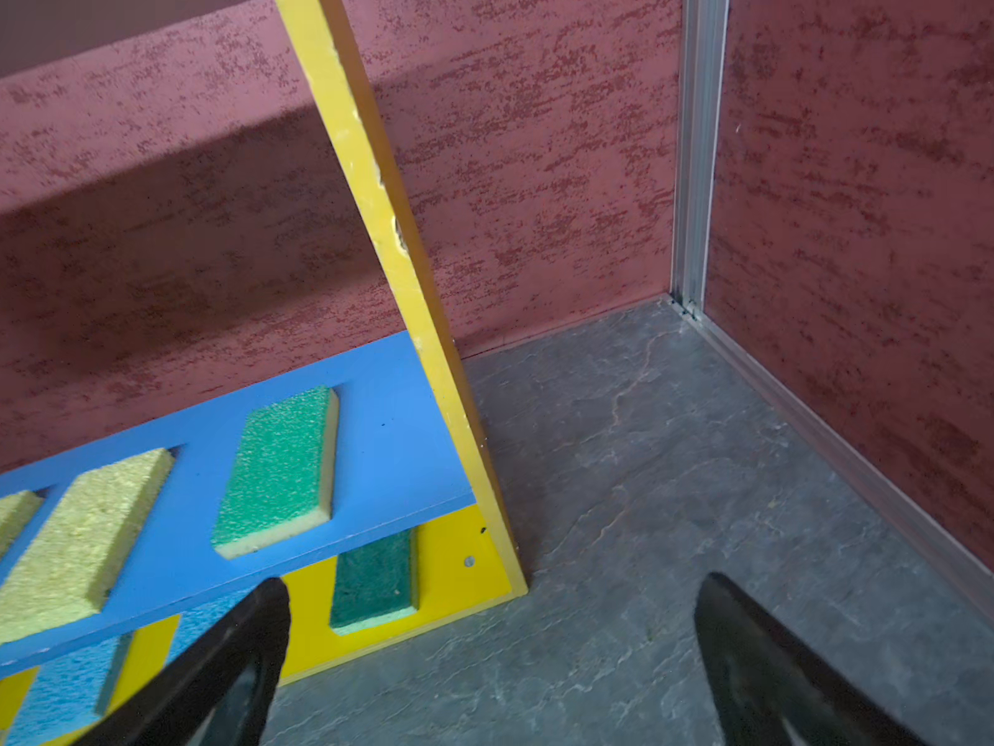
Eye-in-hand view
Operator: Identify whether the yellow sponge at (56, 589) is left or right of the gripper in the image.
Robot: left
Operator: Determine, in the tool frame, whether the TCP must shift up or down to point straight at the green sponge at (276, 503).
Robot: down
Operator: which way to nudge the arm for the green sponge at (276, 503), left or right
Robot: left
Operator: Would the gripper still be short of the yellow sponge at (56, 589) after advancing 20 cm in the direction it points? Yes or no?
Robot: no
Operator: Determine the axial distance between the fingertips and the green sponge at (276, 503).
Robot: 13.9 cm
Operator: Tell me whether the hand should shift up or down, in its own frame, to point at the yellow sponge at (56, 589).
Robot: down
